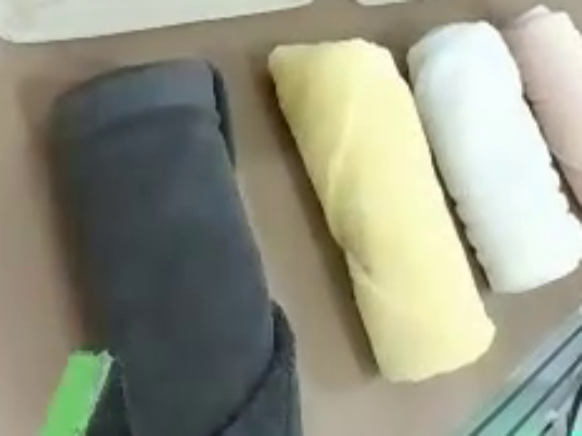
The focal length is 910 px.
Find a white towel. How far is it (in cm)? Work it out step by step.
Pixel: (495, 156)
Edge pixels: (442, 29), (544, 283)
Size in pixels = √((544 - 442)² + (283 - 29)²) = 274 px
Physical size ≈ 20.4 cm
Depth = focal length · physical size / size in pixels = 910 · 20.4 / 274 = 67.8 cm
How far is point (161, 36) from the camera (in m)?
0.528
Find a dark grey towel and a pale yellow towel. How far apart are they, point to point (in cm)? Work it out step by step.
Dark grey towel: at (194, 329), depth ≈ 38.6 cm
Pale yellow towel: at (344, 91), depth ≈ 55.1 cm
Gap across the image ≈ 12.5 cm
Depth gap = 55.1 - 38.6 = 16.5 cm
Distance = √(gap across the image² + depth gap²) = √(12.5² + 16.5²) = 20.7 cm
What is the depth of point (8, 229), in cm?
40.2
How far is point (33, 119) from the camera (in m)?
0.437
